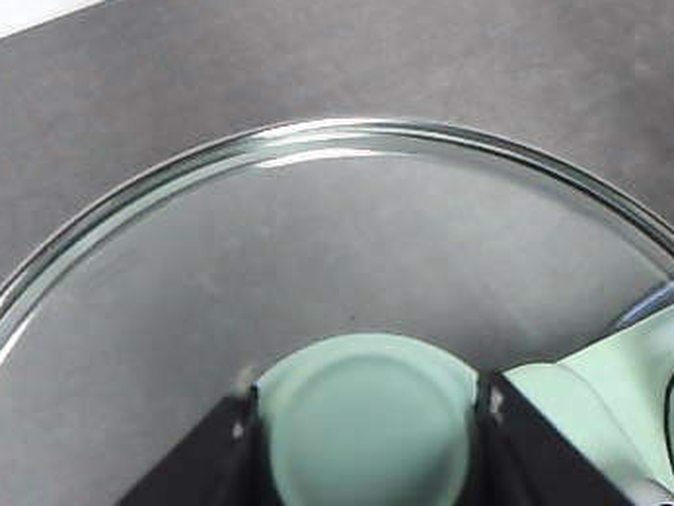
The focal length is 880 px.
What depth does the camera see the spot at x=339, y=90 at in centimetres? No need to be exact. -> 56
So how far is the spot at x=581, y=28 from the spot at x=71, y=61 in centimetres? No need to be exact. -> 34
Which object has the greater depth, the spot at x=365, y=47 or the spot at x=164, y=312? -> spot at x=365, y=47
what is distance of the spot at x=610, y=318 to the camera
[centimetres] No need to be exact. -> 46
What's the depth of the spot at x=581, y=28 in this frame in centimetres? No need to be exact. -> 57
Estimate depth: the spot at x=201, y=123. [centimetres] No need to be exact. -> 56
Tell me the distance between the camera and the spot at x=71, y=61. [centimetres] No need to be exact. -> 58
